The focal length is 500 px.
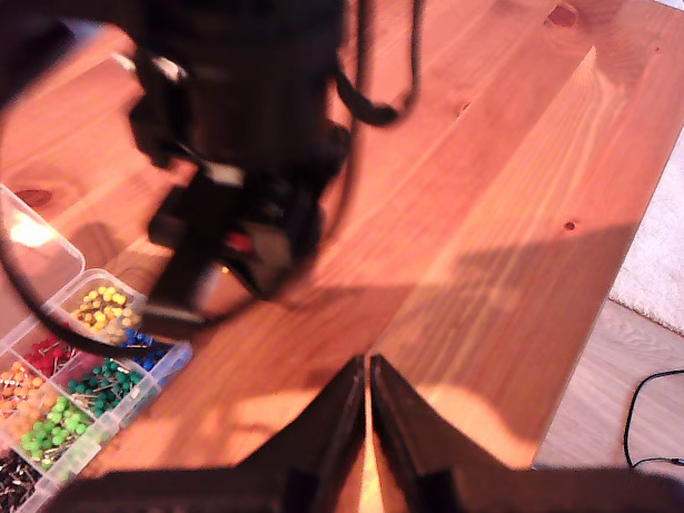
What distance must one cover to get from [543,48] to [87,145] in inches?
13.56

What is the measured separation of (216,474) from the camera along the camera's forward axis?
5.8 cm

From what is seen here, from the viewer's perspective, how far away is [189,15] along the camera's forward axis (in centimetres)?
12.9

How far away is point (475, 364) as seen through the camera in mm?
244

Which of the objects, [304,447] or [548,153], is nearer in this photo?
[304,447]

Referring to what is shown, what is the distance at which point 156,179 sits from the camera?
30.4cm

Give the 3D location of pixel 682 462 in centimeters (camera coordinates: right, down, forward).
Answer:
(63.6, 38.5, 92.7)

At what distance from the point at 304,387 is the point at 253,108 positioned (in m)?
0.134

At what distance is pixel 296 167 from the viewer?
0.176m

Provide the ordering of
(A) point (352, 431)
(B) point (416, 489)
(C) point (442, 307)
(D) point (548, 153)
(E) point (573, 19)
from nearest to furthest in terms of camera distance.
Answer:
(B) point (416, 489), (A) point (352, 431), (C) point (442, 307), (D) point (548, 153), (E) point (573, 19)

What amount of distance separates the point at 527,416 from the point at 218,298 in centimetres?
15.9

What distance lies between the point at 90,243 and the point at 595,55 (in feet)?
1.287

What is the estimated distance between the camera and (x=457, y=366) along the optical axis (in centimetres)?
24.2

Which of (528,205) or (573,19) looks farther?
(573,19)

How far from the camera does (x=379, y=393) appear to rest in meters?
0.108

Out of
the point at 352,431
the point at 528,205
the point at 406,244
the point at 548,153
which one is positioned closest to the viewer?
the point at 352,431

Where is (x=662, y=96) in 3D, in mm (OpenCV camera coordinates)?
(240, -120, 375)

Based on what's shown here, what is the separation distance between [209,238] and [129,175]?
0.168 m

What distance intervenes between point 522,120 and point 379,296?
18.0 cm

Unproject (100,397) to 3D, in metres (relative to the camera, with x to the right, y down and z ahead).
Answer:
(-0.103, 0.060, 0.217)

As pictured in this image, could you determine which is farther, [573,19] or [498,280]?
[573,19]

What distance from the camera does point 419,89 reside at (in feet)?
1.202

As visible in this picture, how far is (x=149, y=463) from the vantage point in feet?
0.692
